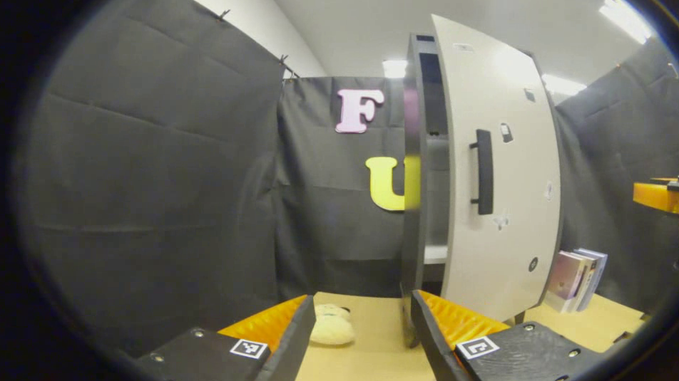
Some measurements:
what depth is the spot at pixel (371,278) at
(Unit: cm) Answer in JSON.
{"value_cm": 108.7}
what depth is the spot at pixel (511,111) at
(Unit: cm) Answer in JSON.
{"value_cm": 35.4}
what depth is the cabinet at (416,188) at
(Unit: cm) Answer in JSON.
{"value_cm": 51.0}
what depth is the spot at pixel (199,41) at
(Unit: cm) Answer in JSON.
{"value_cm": 67.5}
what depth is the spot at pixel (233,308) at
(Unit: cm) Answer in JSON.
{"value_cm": 83.1}
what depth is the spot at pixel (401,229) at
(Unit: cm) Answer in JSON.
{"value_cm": 110.5}
